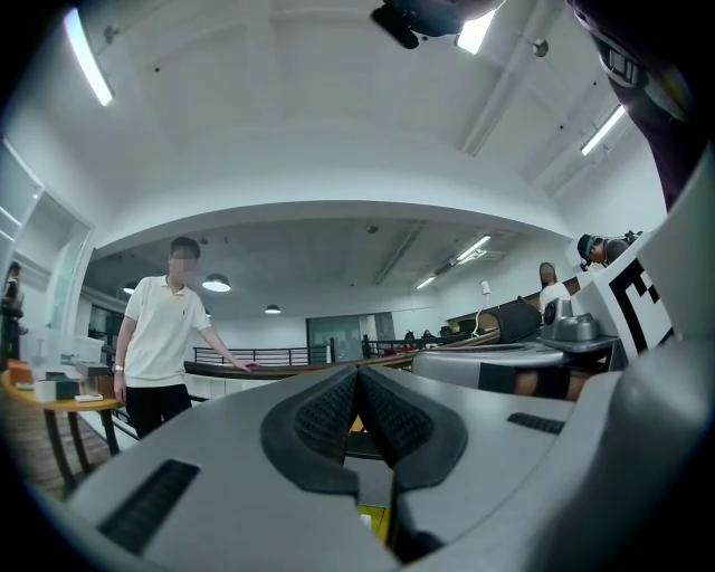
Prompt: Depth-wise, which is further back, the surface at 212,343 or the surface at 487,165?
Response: The surface at 487,165.

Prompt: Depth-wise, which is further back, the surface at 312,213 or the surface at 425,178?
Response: The surface at 425,178.

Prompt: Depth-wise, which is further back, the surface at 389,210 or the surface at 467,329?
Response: The surface at 467,329.

